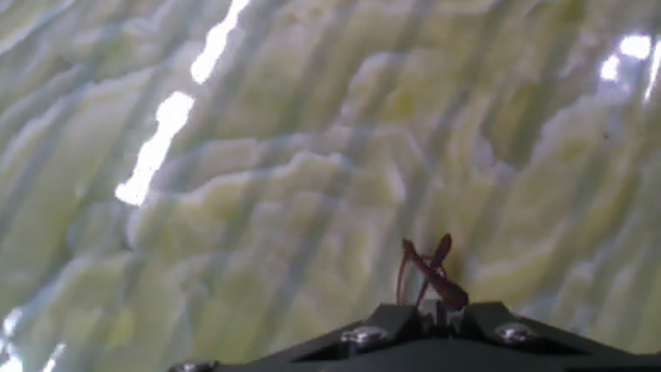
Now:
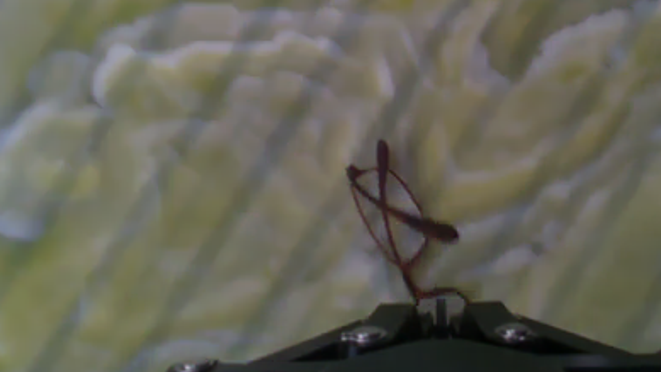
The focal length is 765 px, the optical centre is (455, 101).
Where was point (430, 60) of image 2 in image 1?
[437, 159]
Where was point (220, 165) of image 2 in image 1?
[246, 291]
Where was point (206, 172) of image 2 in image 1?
[234, 300]
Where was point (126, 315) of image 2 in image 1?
out of view
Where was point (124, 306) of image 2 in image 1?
out of view
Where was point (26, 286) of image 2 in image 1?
out of view
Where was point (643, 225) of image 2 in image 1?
out of view
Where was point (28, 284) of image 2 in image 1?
out of view
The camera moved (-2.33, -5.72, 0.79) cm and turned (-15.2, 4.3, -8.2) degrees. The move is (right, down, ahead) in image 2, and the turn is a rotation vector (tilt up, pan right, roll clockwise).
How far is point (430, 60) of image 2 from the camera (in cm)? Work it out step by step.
In image 1: (437, 159)
Lens distortion: small
Corrected for the turn = (437, 159) rotated by (15.2, -4.3, 8.2) degrees = (385, -53)
Disparity in y = -53 - 60 = -113 px
Pixels from centre = -53 - 101 = -154 px
Depth = (focal length · move down - pixels from centre · move ahead) / disparity = (765 · (-5.72) - (-154) · 0.79) / (-113) = (-4375.8 - (-121.66)) / (-113) = -4254.14 / (-113) = 37.6 cm
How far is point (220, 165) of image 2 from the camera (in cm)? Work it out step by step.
In image 1: (246, 291)
Lens distortion: small
Corrected for the turn = (246, 291) rotated by (15.2, -4.3, 8.2) degrees = (178, 51)
Disparity in y = 51 - 165 = -114 px
Pixels from centre = 51 - 101 = -50 px
Depth = (focal length · move down - pixels from centre · move ahead) / disparity = (765 · (-5.72) - (-50) · 0.79) / (-114) = (-4375.8 - (-39.5)) / (-114) = -4336.3 / (-114) = 38.0 cm
